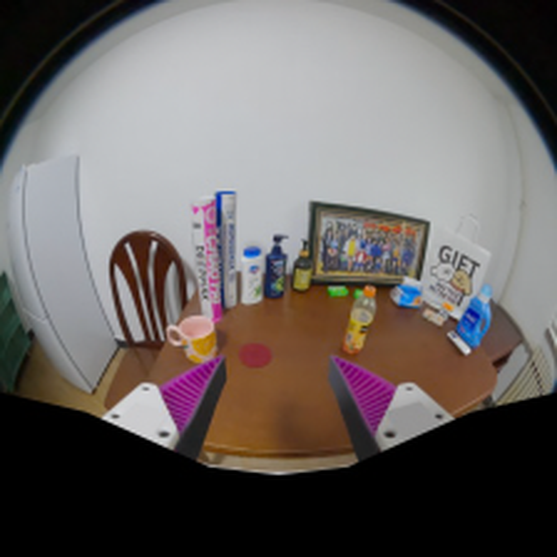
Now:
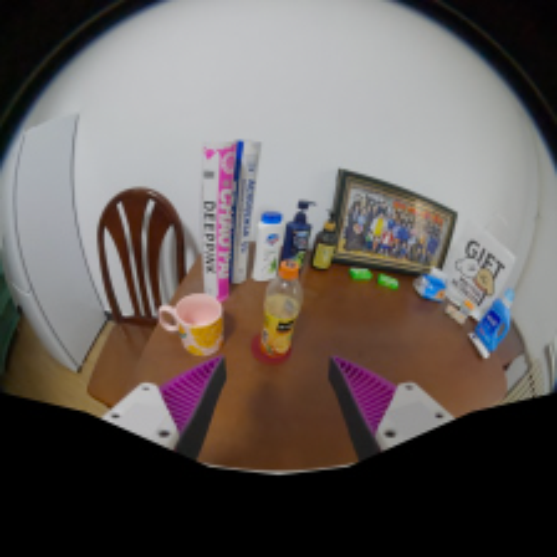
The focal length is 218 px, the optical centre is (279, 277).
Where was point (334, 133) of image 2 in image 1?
[303, 169]
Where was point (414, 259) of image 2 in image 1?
[390, 272]
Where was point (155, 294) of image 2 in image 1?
[162, 321]
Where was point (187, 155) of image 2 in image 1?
[181, 200]
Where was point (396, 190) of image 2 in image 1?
[366, 212]
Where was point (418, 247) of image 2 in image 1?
[393, 260]
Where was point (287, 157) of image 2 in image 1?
[264, 197]
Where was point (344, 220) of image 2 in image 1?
[319, 245]
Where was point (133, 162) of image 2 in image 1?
[134, 206]
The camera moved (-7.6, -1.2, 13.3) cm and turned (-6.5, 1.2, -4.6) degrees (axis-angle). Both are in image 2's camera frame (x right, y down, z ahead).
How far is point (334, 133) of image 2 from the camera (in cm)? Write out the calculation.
Same point in image 1: (303, 169)
Lens distortion: too large to triangulate
Depth by eye ~ 64.2 cm
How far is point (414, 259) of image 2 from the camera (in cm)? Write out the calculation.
Same point in image 1: (390, 272)
Lens distortion: too large to triangulate
Depth by eye ~ 83.4 cm
